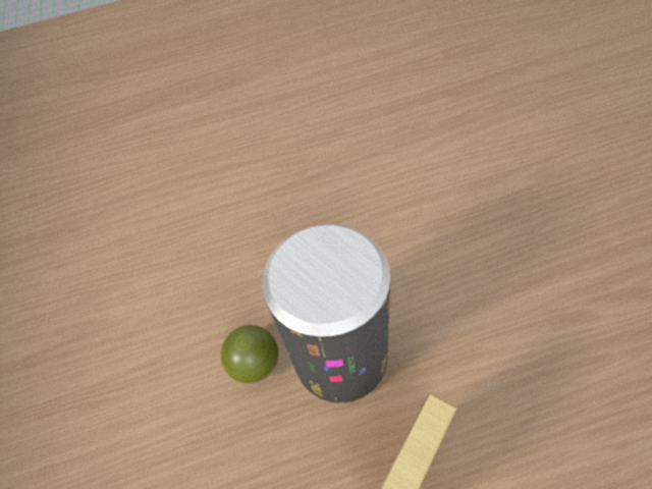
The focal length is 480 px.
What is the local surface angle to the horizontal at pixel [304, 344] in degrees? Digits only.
90
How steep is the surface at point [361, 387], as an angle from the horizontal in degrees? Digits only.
90
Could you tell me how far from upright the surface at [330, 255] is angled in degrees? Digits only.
90
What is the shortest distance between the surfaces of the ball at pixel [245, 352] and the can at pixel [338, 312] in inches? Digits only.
0.4
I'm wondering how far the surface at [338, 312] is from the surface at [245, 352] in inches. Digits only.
4.2
